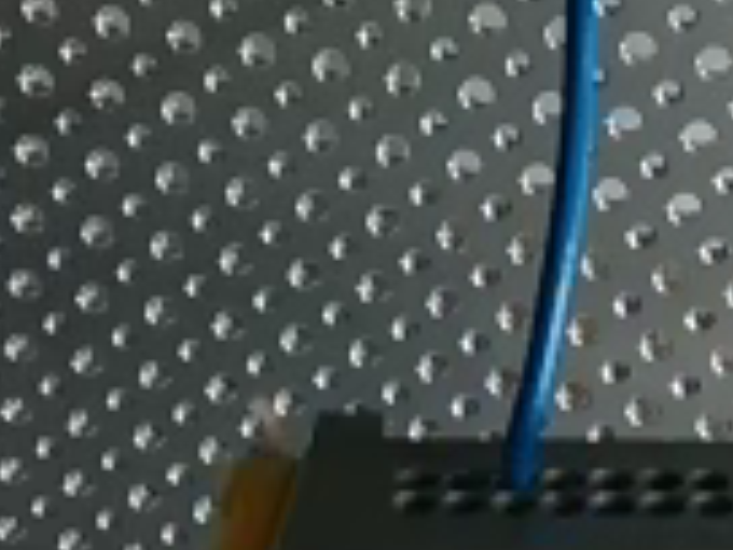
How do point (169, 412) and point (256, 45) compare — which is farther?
point (169, 412)

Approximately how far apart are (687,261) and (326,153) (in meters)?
0.102

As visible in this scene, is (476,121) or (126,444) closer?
(476,121)

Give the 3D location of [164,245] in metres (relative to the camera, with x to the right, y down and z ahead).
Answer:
(-0.056, -0.008, 0.465)

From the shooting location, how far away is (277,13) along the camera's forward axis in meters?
0.434

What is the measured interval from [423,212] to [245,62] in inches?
2.45

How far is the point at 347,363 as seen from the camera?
463 millimetres

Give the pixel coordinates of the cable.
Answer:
[579,137]

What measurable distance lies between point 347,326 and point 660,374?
8.9cm

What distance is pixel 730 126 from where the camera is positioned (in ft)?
1.365

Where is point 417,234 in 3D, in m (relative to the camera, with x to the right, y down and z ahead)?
(0.014, -0.011, 0.445)

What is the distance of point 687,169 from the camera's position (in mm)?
422

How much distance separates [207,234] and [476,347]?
8.1 cm

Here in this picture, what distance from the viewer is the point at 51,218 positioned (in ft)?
1.537

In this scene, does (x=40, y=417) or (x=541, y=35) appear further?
(x=40, y=417)

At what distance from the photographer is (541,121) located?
427mm

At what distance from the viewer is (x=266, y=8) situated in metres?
0.434

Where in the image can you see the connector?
[579, 531]

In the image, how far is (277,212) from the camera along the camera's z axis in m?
0.453
